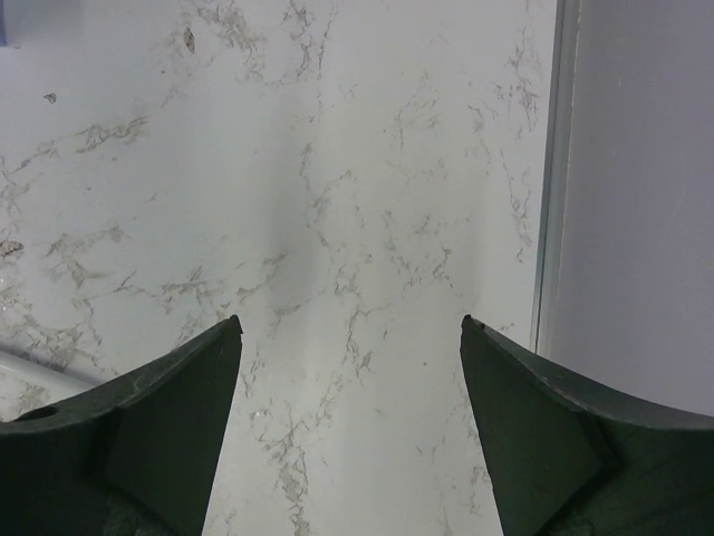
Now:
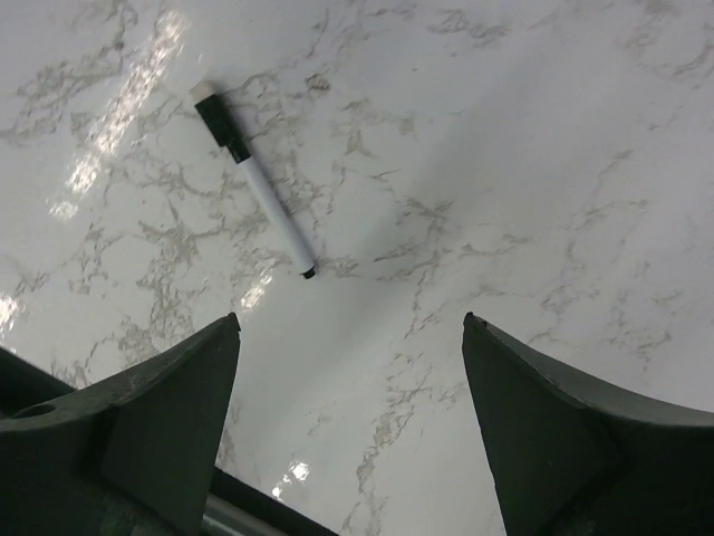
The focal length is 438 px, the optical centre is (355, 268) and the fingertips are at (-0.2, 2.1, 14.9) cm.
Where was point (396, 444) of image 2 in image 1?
[312, 488]
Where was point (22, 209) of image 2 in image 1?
out of view
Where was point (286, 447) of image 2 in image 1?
out of view
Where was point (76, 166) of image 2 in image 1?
out of view
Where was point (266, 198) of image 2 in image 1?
[27, 370]
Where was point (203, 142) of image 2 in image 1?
out of view
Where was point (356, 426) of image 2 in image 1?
[264, 500]
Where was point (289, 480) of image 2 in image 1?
out of view
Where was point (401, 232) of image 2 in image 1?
[176, 317]
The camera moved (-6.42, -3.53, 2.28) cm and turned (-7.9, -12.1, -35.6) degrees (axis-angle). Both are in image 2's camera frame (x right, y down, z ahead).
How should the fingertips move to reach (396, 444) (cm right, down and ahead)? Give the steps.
Match in image 1: (312, 488)
Lens distortion: small
With the camera's turn undone = (312, 488) rotated by (7.9, 12.1, 35.6) degrees = (305, 382)
Shift in x = 305 - 396 = -91 px
Pixels from centre = 305 - 355 = -50 px
Depth = (focal length * move right - pixels from centre * move ahead) / shift = (438 * (-6.42) - (-50) * 2.28) / (-91) = (-2811.96 - (-114)) / (-91) = -2697.96 / (-91) = 29.6 cm
Right of the camera = (x - centre x) * depth / focal length = (396 - 355) * 29.6 / 438 = 2.8 cm
Down from the camera = (y - centre y) * depth / focal length = (444 - 268) * 29.6 / 438 = 11.9 cm
Offset = (right, down, depth) - fingertips = (2.8, 11.9, 29.6) - (-0.2, 2.1, 14.9) = (3.0, 9.8, 14.7) cm
Is that point where the fingertips would close? no
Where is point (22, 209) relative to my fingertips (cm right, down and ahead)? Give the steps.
Match in image 1: out of view, so can't triangulate
Depth: about 22.8 cm
Right of the camera: about -17.6 cm
Down from the camera: about -3.1 cm
Offset = (right, down, depth) - fingertips = (-17.6, -3.1, 22.8) - (-0.2, 2.1, 14.9) = (-17.4, -5.2, 7.9) cm
Is that point where the fingertips would close? no
